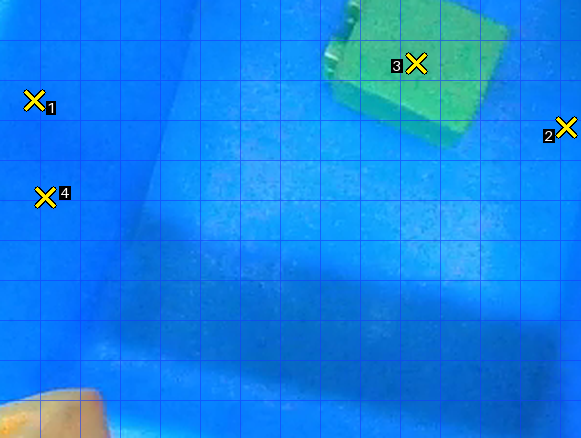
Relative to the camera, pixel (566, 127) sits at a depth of 222 millimetres.
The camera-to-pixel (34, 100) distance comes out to 140 millimetres.
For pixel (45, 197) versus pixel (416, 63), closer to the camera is pixel (45, 197).
